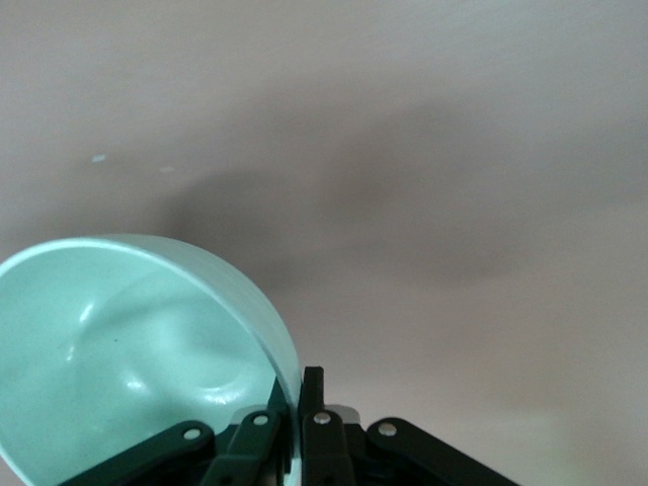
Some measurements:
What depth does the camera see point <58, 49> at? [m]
0.276m, roughly.
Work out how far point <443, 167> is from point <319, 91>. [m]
roughly 0.098m
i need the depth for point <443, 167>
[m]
Somewhere near 0.267m.
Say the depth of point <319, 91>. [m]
0.258m from the camera.
